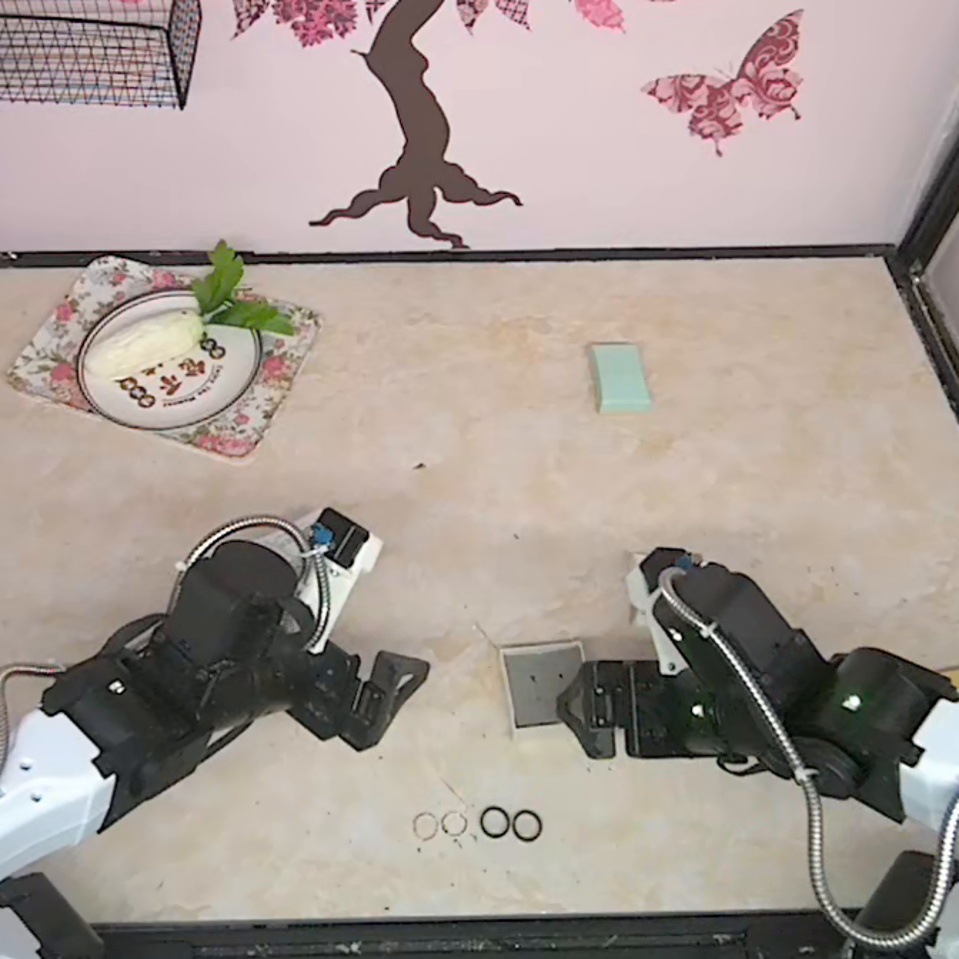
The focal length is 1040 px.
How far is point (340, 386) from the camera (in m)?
1.113
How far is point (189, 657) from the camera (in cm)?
61.8
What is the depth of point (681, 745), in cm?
71.9
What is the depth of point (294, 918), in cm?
78.8
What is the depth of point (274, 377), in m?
1.114
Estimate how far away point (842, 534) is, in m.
1.004
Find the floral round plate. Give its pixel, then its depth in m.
(153, 361), 1.097 m
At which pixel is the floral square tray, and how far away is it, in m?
(132, 343), 1.082 m
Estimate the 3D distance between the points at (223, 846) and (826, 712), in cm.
48.4
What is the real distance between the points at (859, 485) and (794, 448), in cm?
7.1
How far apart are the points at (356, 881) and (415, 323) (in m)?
0.580
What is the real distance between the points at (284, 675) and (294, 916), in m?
0.235
